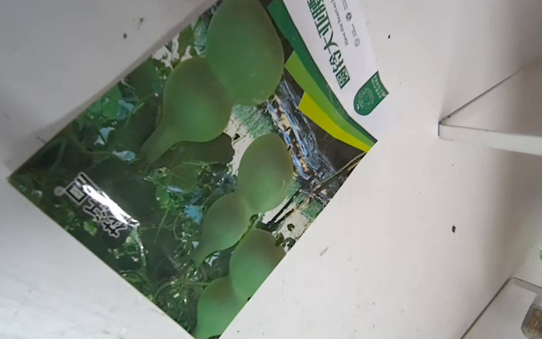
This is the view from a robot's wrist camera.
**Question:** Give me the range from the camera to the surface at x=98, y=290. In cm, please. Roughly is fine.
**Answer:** The surface at x=98, y=290 has a depth from the camera of 15 cm.

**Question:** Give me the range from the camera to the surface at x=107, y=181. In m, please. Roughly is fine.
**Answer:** Along the camera's viewing axis, the surface at x=107, y=181 is 0.14 m out.

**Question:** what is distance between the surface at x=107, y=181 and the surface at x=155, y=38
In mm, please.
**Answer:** In the real scene, the surface at x=107, y=181 and the surface at x=155, y=38 are separated by 55 mm, point to point.

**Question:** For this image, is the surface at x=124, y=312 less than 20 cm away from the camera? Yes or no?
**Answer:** Yes.

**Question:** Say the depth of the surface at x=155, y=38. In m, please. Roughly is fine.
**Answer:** In this image, the depth of the surface at x=155, y=38 is roughly 0.14 m.

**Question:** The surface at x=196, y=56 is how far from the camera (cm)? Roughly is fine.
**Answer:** From the viewpoint of this photo, the surface at x=196, y=56 is 15 cm away.

